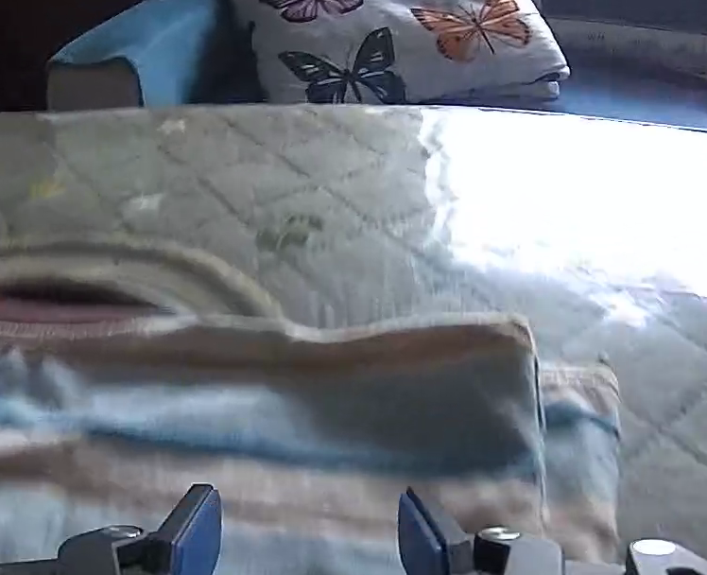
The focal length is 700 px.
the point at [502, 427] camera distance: 194 millimeters.
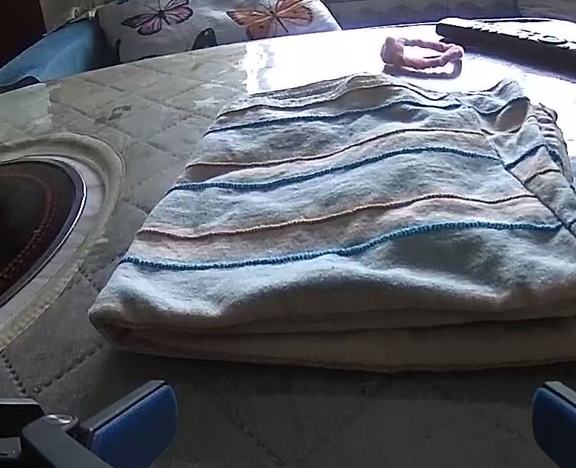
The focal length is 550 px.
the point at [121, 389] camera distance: 201 millimeters.
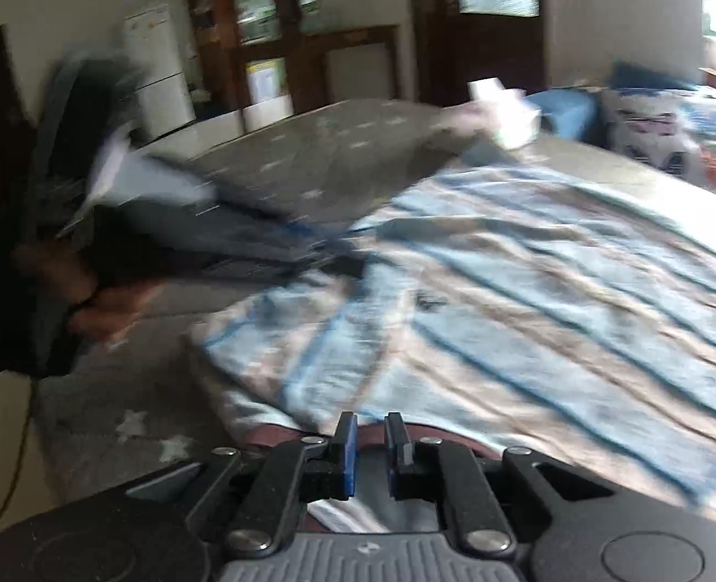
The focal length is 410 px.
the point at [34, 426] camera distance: 209 millimeters.
